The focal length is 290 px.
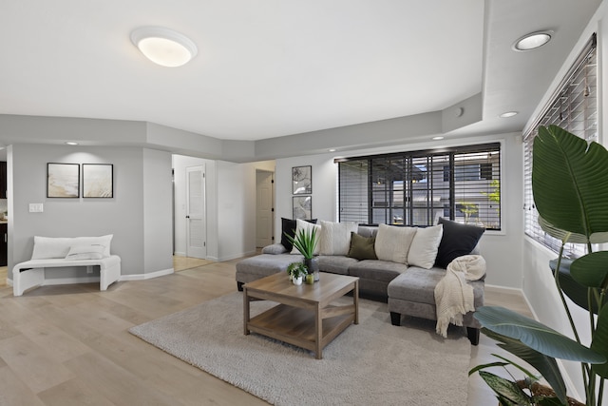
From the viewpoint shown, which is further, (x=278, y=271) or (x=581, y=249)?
(x=278, y=271)

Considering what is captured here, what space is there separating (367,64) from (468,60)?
2.81 ft

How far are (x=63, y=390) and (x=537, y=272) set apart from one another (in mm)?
4092

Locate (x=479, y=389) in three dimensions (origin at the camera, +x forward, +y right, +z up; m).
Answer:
(1.96, 1.16, -1.24)

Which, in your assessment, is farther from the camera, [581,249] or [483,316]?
[581,249]

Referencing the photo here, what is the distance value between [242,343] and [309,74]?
251cm

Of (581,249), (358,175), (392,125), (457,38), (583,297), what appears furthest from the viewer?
(358,175)

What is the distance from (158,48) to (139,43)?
0.13 metres

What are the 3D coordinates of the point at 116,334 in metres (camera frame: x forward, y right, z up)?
(2.75, -1.75, -1.22)

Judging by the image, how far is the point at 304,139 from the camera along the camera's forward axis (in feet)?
16.8

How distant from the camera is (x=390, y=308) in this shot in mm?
2871

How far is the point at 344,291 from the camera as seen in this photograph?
8.87ft

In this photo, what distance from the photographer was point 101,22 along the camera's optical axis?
6.46ft

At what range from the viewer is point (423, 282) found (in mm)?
2861

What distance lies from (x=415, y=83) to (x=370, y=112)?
40.4 inches

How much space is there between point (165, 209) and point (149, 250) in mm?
725

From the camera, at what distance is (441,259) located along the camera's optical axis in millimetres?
3484

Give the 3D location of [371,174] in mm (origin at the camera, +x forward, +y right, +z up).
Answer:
(5043, 1163, 488)

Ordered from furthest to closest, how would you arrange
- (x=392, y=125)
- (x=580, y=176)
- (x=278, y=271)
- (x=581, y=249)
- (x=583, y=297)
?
(x=392, y=125) → (x=278, y=271) → (x=581, y=249) → (x=583, y=297) → (x=580, y=176)

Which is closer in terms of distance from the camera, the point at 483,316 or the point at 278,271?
the point at 483,316

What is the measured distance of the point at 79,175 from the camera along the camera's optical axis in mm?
4559

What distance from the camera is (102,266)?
13.5 feet

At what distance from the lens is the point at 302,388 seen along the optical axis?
6.31 feet
